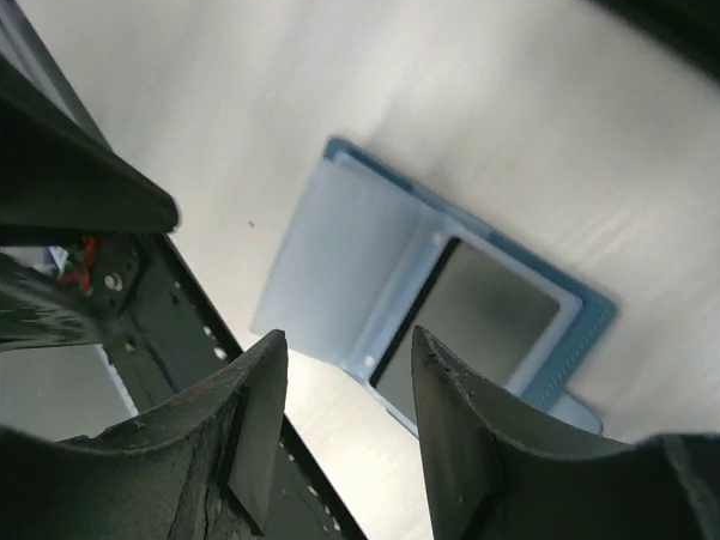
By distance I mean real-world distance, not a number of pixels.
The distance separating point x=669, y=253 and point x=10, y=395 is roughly 64.3 cm.
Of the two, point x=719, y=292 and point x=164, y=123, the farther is point x=164, y=123.
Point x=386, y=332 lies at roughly 22.4 cm from the camera.
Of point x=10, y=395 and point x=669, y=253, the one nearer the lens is point x=669, y=253.
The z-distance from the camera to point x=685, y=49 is 15.6 cm.
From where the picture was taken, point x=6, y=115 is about 14.5 cm away.
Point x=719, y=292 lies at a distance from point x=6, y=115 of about 23.7 cm.
